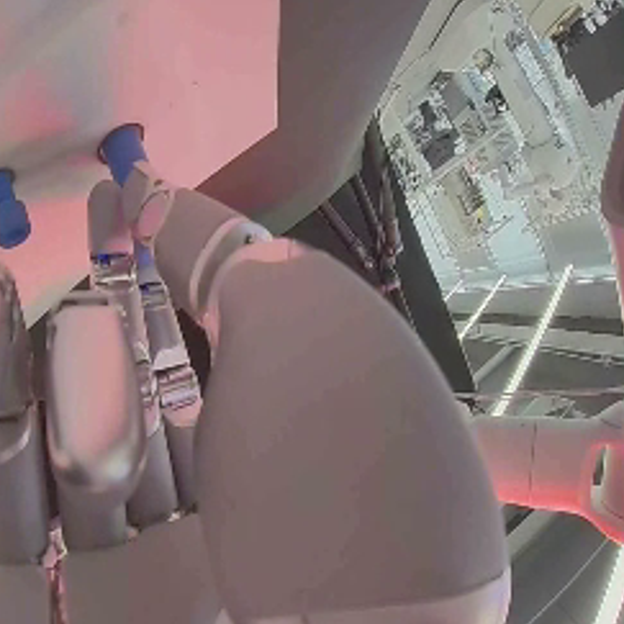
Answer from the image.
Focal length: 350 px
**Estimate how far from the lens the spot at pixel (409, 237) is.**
1337 mm

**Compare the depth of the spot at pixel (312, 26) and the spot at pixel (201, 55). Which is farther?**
the spot at pixel (312, 26)

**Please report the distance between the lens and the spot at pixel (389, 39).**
219 mm

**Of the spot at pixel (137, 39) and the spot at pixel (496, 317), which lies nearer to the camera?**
the spot at pixel (137, 39)

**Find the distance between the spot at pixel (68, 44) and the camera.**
69 mm

